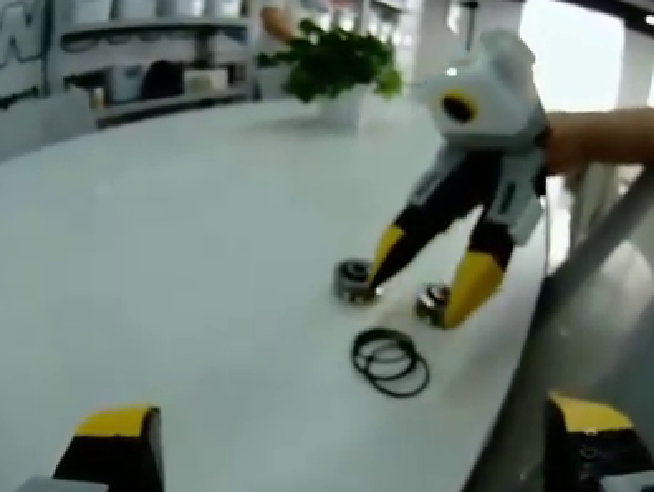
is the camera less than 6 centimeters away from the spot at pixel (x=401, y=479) No.
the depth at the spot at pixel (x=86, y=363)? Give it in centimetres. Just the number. 20.1
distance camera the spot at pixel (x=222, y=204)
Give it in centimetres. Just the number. 44.5
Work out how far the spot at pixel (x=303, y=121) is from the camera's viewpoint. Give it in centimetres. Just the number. 99.6
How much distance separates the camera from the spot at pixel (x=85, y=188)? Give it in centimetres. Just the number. 48.9
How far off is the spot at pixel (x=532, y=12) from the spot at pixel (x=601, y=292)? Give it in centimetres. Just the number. 554.7
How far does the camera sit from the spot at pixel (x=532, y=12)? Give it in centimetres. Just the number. 363.6
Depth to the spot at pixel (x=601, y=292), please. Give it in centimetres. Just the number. 24.1
